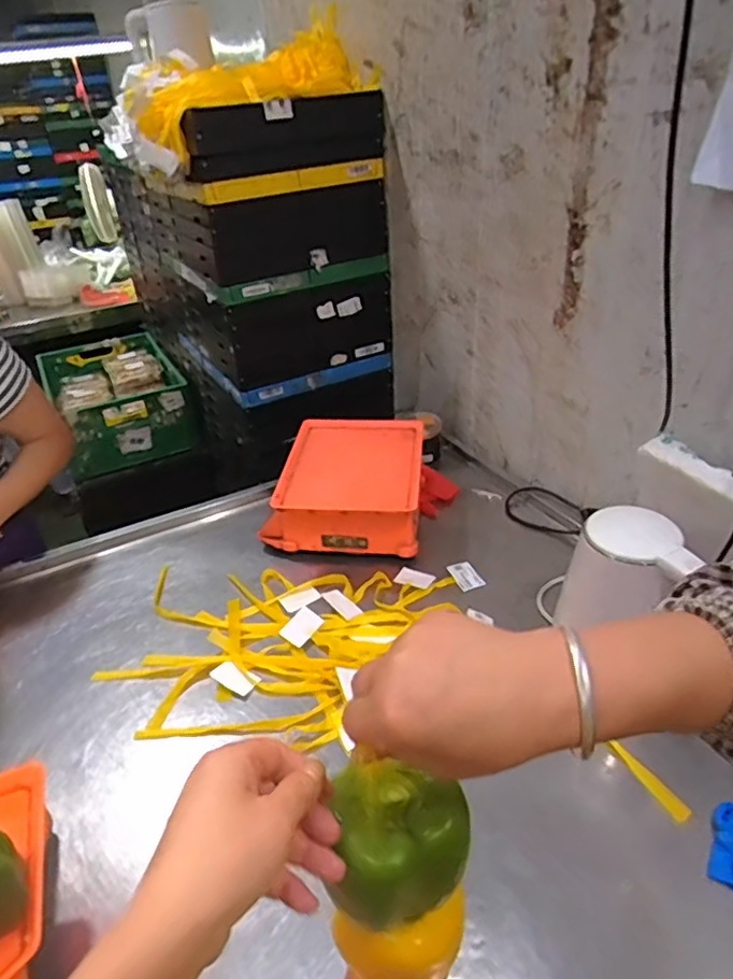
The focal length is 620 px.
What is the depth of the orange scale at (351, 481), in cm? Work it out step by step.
Opposite edges: (272, 493), (420, 493)
Physical size ≈ 26.7 cm
Size in the image = 420 - 272 = 148 px
Depth = focal length * physical size / size in the image = 620 * 26.7 / 148 = 111.9 cm
